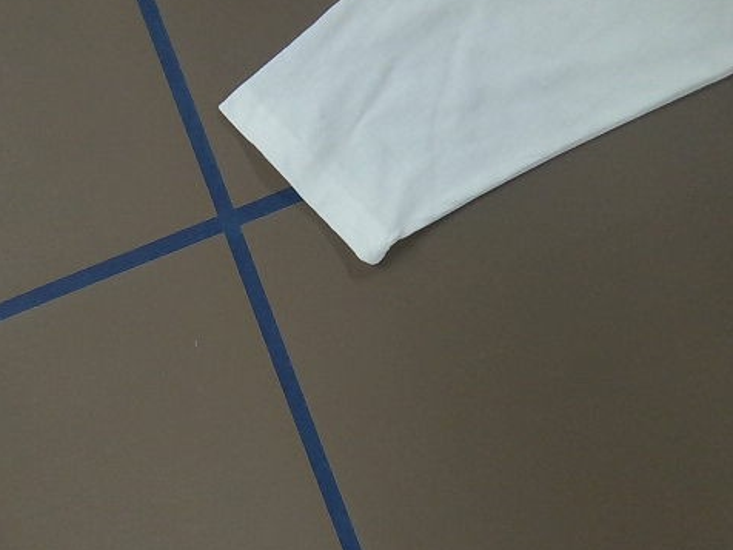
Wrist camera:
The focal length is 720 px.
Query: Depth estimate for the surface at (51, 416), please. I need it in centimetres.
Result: About 40.2 cm
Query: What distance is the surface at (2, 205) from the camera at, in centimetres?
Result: About 41.2 cm
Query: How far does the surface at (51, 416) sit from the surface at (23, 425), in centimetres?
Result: About 1.8 cm
